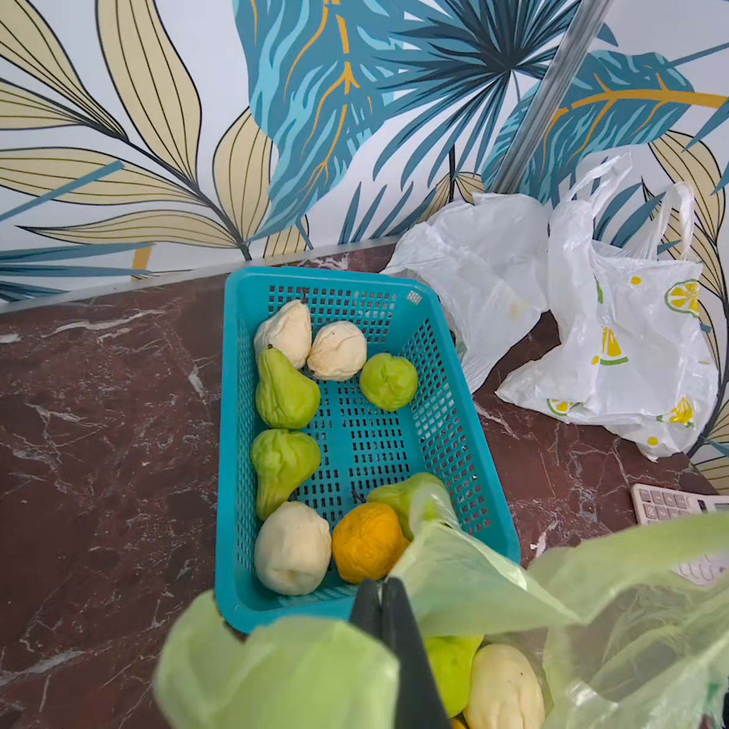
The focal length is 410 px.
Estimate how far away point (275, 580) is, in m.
0.353
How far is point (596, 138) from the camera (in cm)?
70.0
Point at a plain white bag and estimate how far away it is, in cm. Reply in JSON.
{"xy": [475, 251], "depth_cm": 64.6}
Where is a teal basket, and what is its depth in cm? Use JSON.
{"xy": [378, 446], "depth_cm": 51.3}
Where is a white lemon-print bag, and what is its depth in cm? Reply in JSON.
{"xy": [626, 375], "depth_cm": 55.2}
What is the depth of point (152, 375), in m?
0.487
